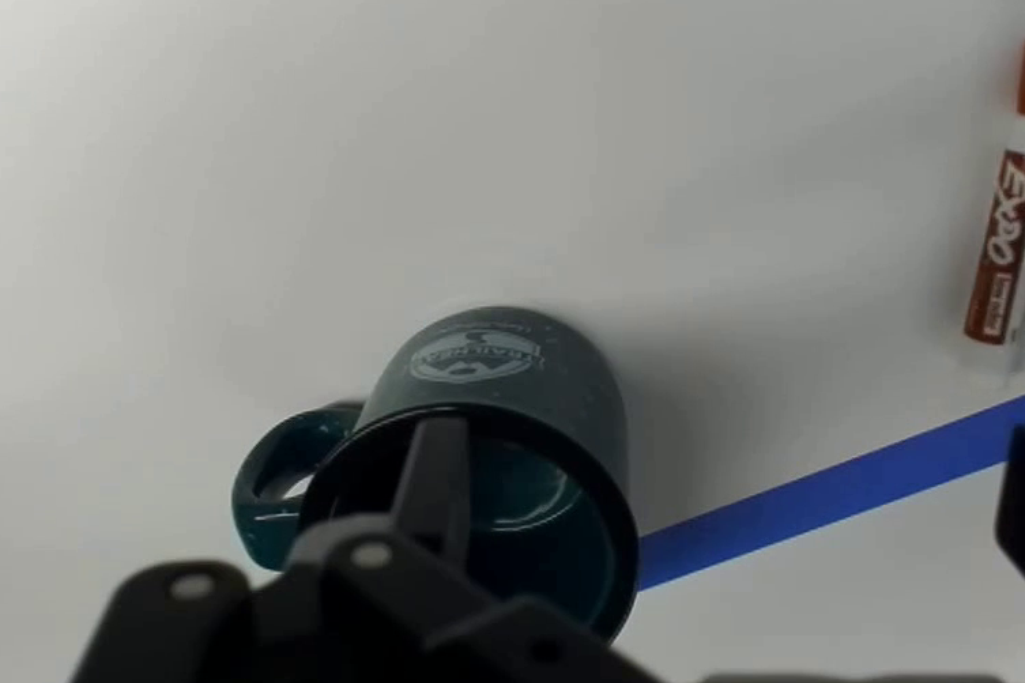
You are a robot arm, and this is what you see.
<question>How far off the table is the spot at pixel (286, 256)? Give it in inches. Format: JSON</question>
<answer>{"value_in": 0.0}</answer>
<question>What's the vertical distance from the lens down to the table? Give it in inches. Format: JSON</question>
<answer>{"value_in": 13.4}</answer>
